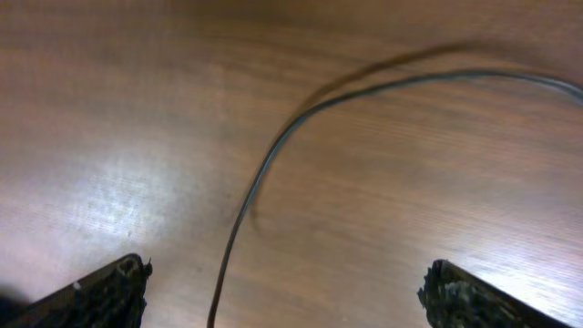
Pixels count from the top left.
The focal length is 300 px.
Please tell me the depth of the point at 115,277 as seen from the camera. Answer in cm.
7.9 centimetres
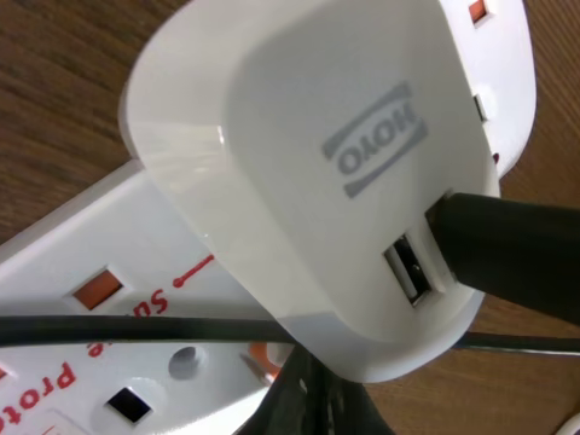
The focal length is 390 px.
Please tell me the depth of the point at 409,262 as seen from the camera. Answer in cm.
6.0 centimetres
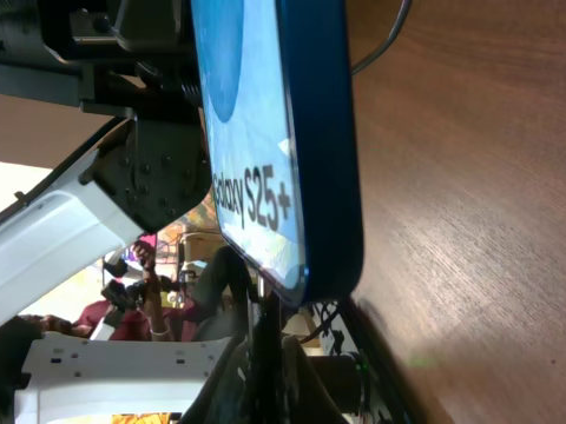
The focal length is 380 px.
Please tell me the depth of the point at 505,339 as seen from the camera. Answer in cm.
30.5 centimetres
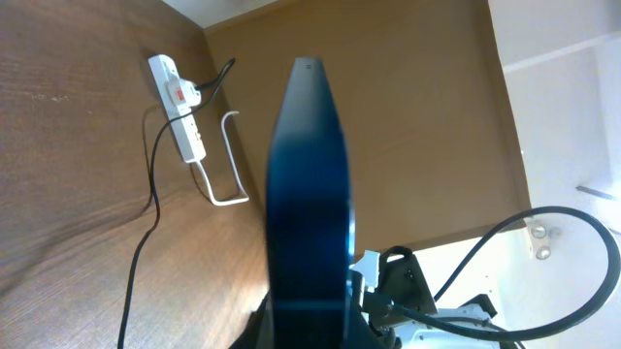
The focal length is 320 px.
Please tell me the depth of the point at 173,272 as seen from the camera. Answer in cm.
47.0 centimetres
